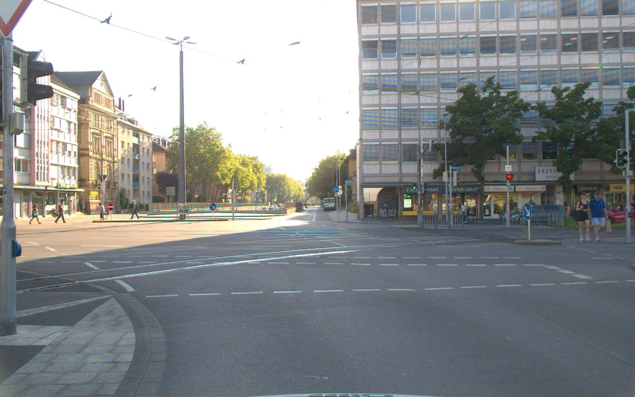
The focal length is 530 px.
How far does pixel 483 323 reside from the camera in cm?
691

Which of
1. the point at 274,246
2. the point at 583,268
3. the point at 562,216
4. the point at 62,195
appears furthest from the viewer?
the point at 62,195

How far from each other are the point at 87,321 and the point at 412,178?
145 feet

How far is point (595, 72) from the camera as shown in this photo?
48.1 metres

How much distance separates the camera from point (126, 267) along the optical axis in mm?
12782

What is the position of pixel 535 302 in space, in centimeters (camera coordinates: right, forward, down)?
(332, 833, 159)

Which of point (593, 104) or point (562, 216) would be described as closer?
point (562, 216)

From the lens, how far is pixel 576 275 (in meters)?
11.1

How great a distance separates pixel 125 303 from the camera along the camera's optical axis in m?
8.17

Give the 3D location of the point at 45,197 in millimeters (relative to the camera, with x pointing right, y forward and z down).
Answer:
(-34929, 67381, 232)

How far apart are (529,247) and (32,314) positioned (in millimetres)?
14566

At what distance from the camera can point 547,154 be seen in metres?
48.8

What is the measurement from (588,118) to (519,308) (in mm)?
40374

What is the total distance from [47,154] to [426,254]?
6388cm

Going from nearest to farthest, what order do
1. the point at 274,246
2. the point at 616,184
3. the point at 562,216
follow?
the point at 274,246, the point at 562,216, the point at 616,184

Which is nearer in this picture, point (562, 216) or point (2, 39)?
point (2, 39)

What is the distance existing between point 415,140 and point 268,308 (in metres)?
43.2

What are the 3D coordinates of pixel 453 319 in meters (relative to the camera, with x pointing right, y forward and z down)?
(1.80, 7.33, 1.62)

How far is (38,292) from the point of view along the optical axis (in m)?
8.86

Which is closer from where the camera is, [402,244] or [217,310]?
[217,310]

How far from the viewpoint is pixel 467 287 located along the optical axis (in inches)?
386

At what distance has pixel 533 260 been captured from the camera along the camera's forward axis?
1385 centimetres

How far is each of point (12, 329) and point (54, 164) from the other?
7053 centimetres
